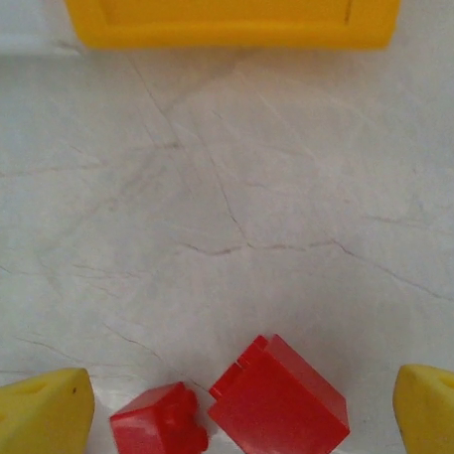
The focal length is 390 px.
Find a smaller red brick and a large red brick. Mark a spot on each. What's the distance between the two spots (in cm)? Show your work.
Smaller red brick: at (159, 433), depth: about 14.1 cm
Large red brick: at (278, 401), depth: about 13.2 cm
Difference across the image: about 4.5 cm
Depth difference = 14.1 - 13.2 = 0.9 cm
Total distance = sqrt(difference across the image^2 + depth difference^2) = sqrt(4.5^2 + 0.9^2) = 4.6 cm
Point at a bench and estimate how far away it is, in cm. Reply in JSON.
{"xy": [320, 199], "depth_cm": 16.3}
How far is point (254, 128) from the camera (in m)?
0.171
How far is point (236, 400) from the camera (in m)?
0.136
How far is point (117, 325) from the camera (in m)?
0.180
